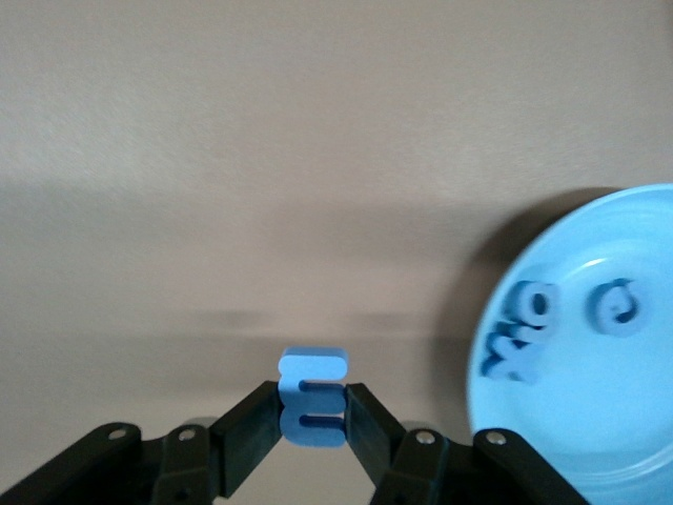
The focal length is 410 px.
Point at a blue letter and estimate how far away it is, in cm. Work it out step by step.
Location: (311, 398)
Edge pixels: (310, 446), (314, 347)
Span in pixels = √((314 - 310)² + (446 - 347)²) = 99 px
True span ≈ 3.6 cm
Depth = focal length · true span / span in pixels = 410 · 3.6 / 99 = 14.9 cm
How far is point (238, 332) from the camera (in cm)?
21.3
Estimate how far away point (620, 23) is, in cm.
21.0
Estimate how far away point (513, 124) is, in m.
0.21
